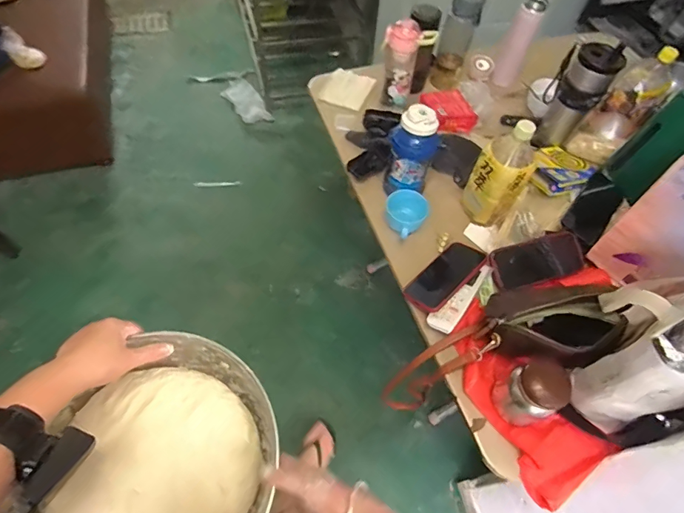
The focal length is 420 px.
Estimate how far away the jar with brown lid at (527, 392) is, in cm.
60.5
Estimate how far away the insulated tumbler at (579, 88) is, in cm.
86.2
